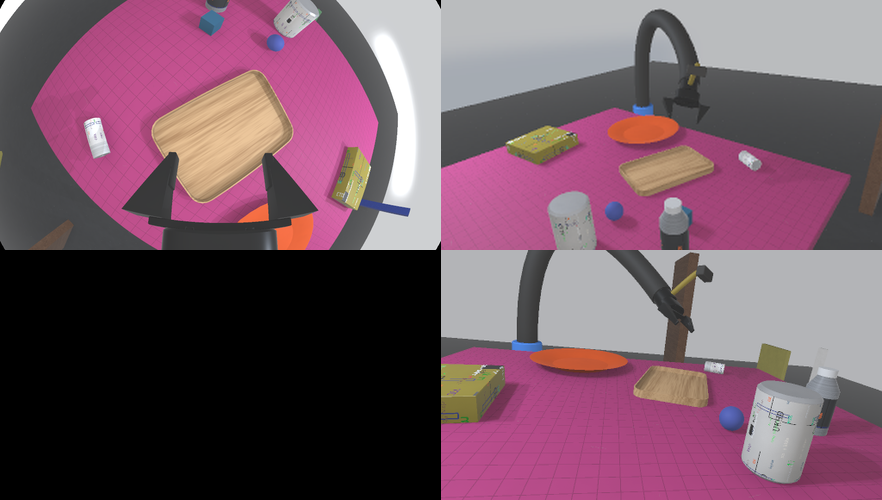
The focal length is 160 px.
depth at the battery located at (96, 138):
188 millimetres
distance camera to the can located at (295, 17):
266 millimetres
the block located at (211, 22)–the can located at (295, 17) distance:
196 millimetres
